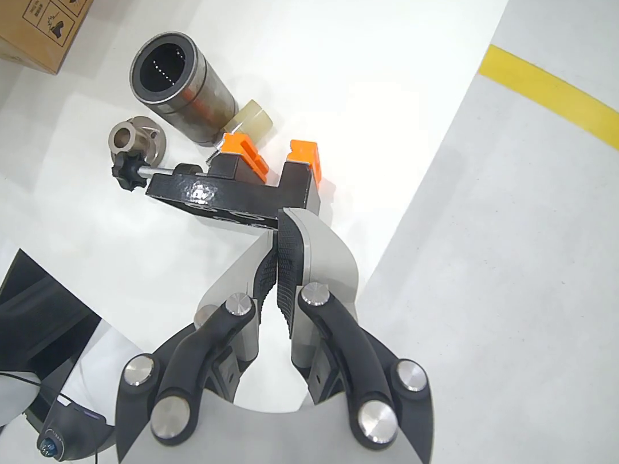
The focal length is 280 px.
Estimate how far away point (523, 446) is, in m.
0.607
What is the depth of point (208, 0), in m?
0.264
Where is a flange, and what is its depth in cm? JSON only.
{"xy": [136, 140], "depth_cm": 23.0}
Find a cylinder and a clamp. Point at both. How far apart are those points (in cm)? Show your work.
Cylinder: at (185, 82), depth ≈ 16.9 cm
Clamp: at (235, 191), depth ≈ 16.2 cm
Offset across the image ≈ 7.6 cm
Depth offset = 16.9 − 16.2 = 0.7 cm
Straight-line distance = √(offset across the image² + depth offset²) = √(7.6² + 0.7²) = 7.6 cm
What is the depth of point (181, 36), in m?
0.173
